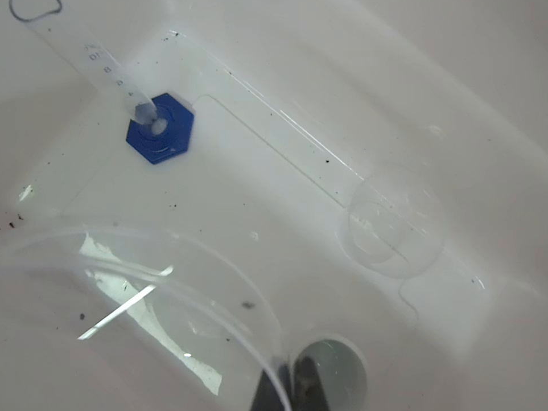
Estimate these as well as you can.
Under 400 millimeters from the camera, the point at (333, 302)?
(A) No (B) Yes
B

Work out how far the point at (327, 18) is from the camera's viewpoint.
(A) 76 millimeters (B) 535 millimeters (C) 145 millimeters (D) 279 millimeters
C

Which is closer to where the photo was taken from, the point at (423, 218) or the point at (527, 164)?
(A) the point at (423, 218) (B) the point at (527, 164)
B

